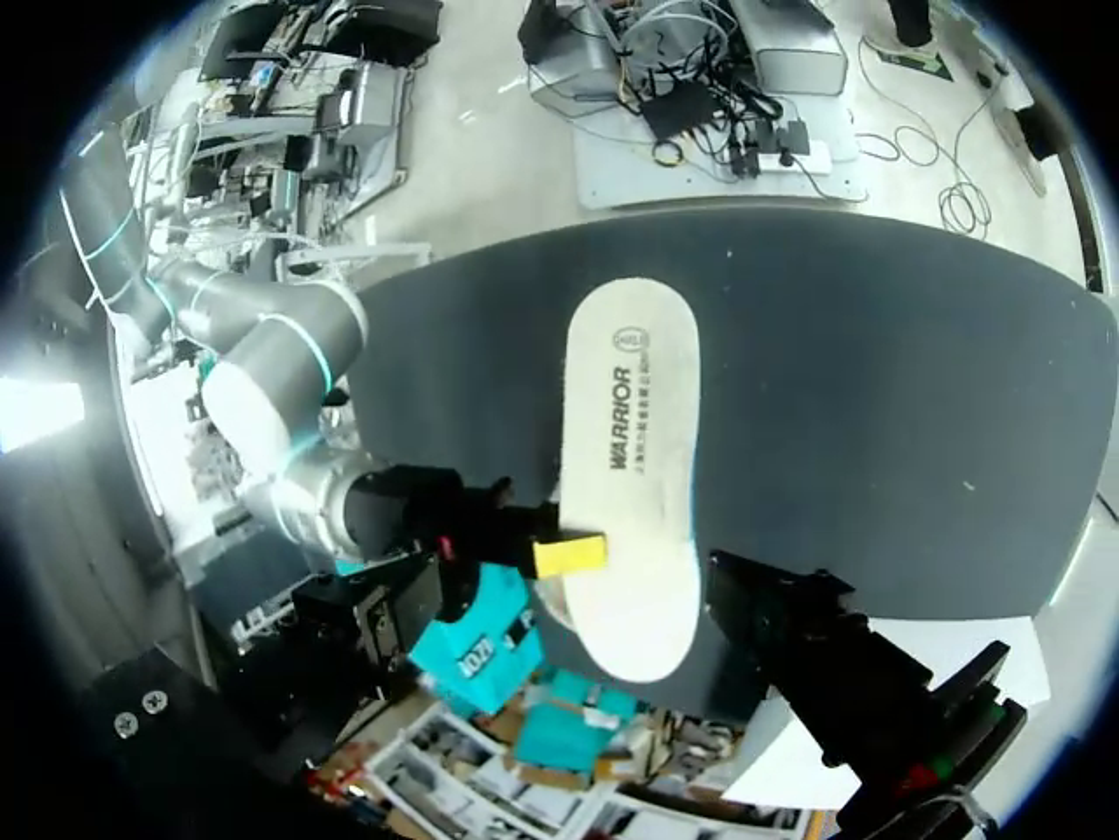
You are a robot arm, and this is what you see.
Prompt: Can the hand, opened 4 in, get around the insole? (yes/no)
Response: yes

